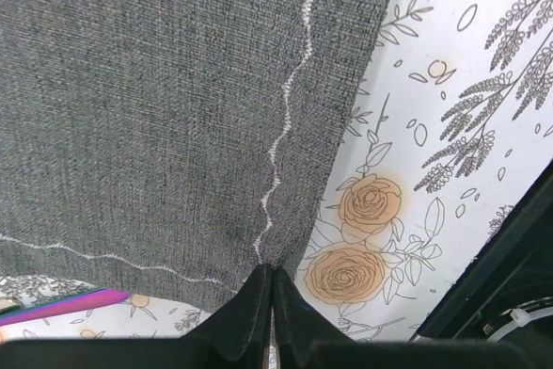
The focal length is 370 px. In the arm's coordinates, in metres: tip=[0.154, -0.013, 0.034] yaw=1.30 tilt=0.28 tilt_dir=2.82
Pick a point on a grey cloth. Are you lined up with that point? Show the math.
Grey cloth: pixel (134, 113)
Where the gripper would land: (272, 252)
Offset right in the picture ≈ -0.049 m
Offset up in the picture ≈ 0.059 m
Picture right, in the arm's axes = (cos(yaw), sin(yaw)) = (cos(1.30), sin(1.30)) = (0.267, 0.964)
Picture up, in the arm's axes = (-sin(yaw), cos(yaw)) = (-0.964, 0.267)
Move = offset right * picture right + offset up * picture up = -0.049 * (0.267, 0.964) + 0.059 * (-0.964, 0.267) = (-0.070, -0.031) m
New position = tip + move = (0.154, -0.013) + (-0.070, -0.031) = (0.084, -0.044) m
Length of the move = sqrt((-0.070)^2 + (-0.031)^2) = 0.077 m
Lined up (within 0.02 m)? 0.077 >= 0.02, so no
